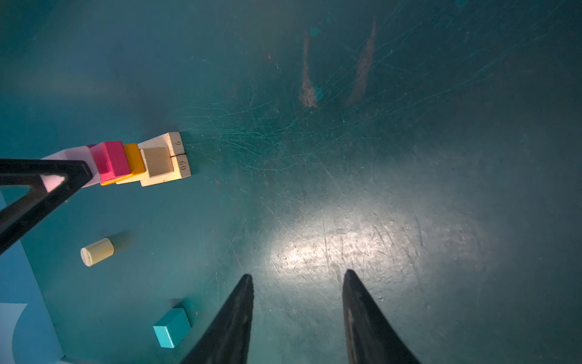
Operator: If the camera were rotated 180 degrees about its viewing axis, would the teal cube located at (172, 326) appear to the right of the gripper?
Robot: yes
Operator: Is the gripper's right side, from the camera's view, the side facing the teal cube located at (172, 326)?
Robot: no
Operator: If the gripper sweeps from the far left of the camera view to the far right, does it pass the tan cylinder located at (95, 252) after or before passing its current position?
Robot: before
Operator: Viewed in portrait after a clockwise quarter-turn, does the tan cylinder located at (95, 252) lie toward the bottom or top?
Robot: top
